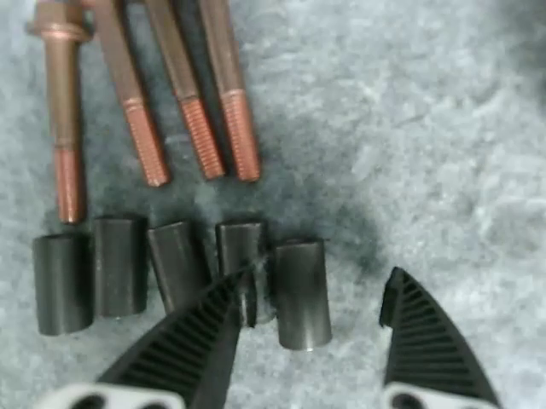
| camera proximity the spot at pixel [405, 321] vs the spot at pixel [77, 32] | the spot at pixel [405, 321] |
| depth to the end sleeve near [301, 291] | 12.3 cm |
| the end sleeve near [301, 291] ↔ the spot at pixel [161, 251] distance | 4.9 cm |
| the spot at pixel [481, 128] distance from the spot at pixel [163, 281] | 11.5 cm |
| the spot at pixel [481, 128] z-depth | 12.2 cm |
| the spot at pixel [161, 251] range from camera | 12.9 cm |
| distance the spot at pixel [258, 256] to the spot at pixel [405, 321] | 5.1 cm |
